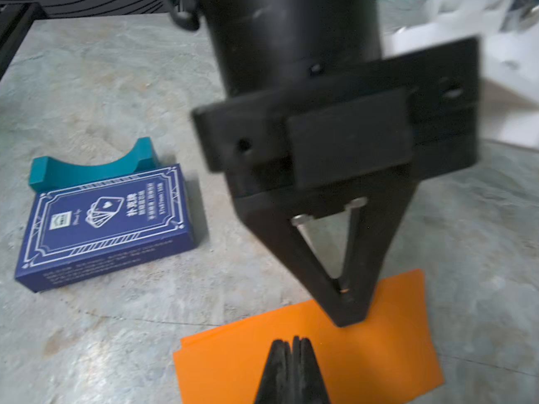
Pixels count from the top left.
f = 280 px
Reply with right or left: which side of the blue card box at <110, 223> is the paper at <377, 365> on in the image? Right.
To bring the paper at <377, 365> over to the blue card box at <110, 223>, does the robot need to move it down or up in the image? Up.
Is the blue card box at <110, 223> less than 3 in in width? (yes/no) Yes.
